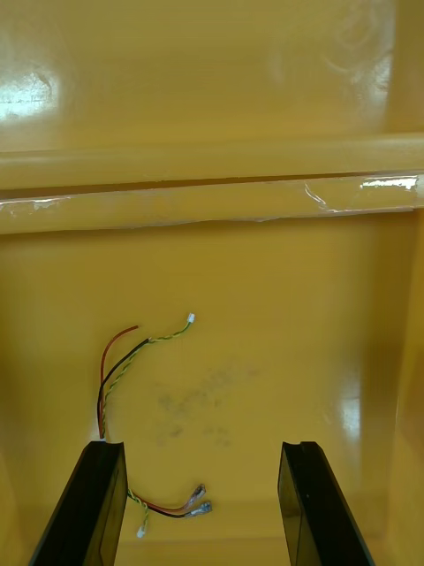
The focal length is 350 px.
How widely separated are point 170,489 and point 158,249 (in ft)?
0.63

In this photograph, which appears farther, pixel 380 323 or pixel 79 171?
pixel 380 323

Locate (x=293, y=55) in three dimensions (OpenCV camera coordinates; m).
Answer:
(0.049, -0.126, 0.191)

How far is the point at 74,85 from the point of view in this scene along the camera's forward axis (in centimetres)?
19.6

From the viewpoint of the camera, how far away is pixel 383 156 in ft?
0.47

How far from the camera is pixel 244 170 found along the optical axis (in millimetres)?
146

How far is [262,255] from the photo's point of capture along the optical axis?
8.79 inches

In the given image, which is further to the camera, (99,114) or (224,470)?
(224,470)

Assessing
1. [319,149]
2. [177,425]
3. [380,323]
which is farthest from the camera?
[177,425]

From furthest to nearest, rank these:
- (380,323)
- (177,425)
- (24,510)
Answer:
(24,510)
(177,425)
(380,323)

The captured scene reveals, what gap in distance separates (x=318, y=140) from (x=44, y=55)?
15.9cm

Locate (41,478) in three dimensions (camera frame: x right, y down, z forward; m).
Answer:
(-0.129, 0.156, 0.274)

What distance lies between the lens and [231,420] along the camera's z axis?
0.26 meters

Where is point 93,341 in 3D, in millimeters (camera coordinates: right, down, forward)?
(-77, 41, 240)

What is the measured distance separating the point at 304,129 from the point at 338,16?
0.193 feet

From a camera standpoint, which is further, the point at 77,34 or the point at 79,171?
the point at 77,34

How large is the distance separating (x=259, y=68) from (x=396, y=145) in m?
0.09

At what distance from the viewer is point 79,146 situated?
0.20m

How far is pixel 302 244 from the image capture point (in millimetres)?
221

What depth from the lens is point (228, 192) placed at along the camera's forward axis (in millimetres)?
149

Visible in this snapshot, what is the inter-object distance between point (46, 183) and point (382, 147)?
0.466ft

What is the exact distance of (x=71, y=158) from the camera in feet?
0.48

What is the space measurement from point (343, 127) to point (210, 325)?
0.478ft
